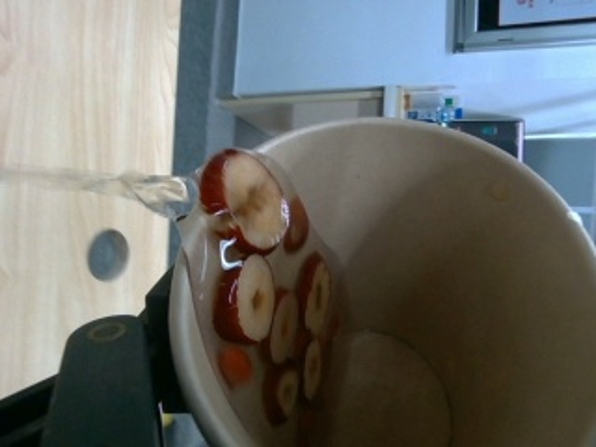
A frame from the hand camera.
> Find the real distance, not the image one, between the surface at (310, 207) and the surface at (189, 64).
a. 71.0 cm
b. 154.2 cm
b
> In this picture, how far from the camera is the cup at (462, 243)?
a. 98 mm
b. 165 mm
a
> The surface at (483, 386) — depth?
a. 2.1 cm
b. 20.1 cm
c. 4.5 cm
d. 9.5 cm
d
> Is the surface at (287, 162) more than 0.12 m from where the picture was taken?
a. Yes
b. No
b
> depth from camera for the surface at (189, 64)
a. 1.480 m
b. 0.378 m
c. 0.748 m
a
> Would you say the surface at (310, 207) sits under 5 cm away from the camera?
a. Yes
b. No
b
